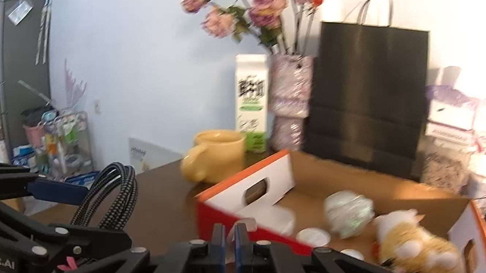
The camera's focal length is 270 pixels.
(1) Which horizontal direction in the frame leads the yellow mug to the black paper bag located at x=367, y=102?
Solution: right
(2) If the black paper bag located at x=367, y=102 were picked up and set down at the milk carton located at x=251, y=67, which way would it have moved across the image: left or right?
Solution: left
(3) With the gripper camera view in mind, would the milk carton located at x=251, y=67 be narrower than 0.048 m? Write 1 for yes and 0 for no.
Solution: 0
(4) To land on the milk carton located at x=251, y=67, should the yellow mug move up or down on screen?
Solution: up
